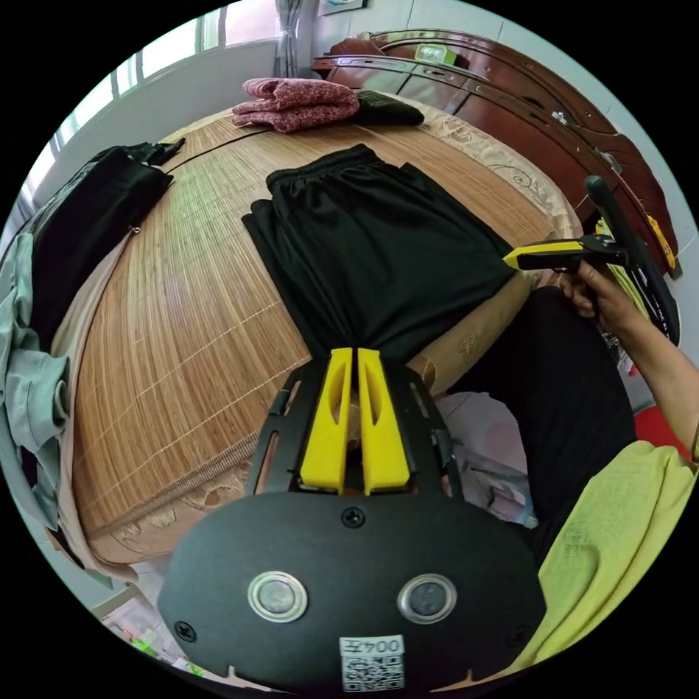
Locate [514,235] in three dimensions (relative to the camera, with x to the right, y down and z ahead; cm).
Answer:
(42.6, -30.2, 38.9)

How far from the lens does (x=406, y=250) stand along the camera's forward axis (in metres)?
0.30

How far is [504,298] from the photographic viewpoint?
0.32m

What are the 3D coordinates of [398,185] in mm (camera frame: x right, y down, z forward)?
(92, -320, 326)

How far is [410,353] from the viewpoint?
10.01 inches

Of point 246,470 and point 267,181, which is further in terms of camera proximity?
point 267,181

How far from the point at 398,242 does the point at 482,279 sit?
0.493 ft

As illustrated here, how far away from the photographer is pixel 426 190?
0.36 meters

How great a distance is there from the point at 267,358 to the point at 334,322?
95 mm

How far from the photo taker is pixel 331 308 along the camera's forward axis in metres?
0.26

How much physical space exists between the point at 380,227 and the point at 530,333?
407 millimetres

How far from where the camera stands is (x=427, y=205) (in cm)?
32.6

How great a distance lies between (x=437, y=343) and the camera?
0.28 m

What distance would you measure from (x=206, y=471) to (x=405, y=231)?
45.4cm

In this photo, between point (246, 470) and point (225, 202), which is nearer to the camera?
point (246, 470)

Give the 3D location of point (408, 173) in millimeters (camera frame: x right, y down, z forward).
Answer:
(127, -391, 354)

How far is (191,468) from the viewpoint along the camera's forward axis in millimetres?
194

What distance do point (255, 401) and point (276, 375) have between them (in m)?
0.04

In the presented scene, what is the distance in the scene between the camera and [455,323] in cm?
27.5

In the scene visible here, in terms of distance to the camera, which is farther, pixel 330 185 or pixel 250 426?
pixel 330 185

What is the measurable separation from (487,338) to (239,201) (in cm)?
58.5
